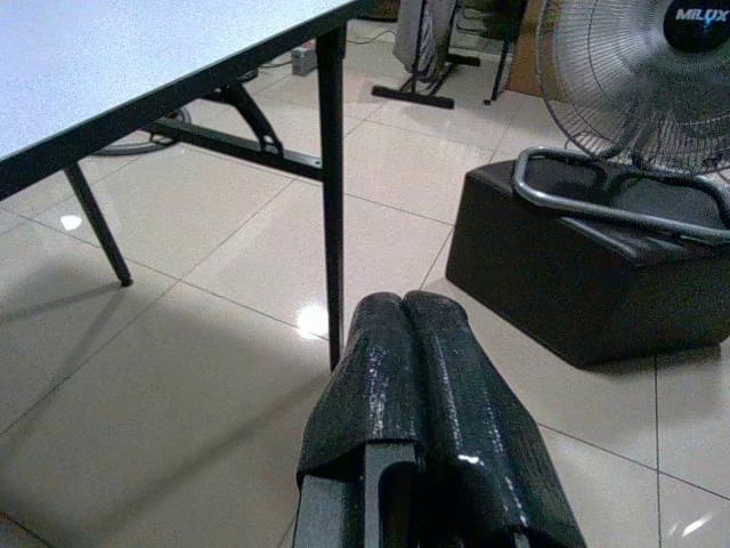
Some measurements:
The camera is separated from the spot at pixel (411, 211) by one hundred thirty-five centimetres.
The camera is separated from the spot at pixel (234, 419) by eighty-six centimetres.
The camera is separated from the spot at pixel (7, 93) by twenty-four centimetres.
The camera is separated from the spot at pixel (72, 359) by ninety-three centimetres.
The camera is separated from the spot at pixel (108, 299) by one hundred four centimetres.
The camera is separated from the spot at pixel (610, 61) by seventy-four centimetres.
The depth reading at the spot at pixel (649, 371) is ninety-nine centimetres.
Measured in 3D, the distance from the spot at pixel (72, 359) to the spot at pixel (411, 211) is ninety centimetres.
